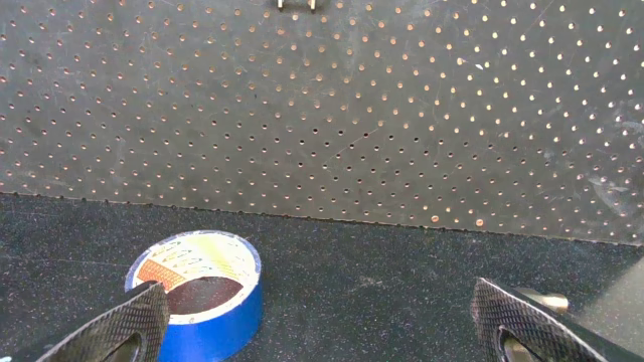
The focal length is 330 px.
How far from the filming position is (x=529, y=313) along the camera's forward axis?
0.240 feet

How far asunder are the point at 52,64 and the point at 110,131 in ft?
0.25

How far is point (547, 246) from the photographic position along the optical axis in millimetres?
363

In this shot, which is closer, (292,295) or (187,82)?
(292,295)

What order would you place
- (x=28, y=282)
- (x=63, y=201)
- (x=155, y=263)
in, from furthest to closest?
(x=63, y=201), (x=28, y=282), (x=155, y=263)

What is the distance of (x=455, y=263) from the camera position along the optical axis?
33.2cm

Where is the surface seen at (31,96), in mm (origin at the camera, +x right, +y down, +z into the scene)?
(-300, -92, 337)

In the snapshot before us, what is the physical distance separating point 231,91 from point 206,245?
0.15 m

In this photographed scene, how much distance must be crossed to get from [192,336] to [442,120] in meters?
0.28

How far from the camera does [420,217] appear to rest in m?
0.38

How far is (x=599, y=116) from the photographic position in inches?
12.36

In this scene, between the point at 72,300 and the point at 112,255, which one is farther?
the point at 112,255

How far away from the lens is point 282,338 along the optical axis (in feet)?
0.82

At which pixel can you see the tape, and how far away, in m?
[201, 294], 0.283 m

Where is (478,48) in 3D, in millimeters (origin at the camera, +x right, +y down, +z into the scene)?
(139, -121, 291)

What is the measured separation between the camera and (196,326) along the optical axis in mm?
200

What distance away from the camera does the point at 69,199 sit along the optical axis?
375 mm
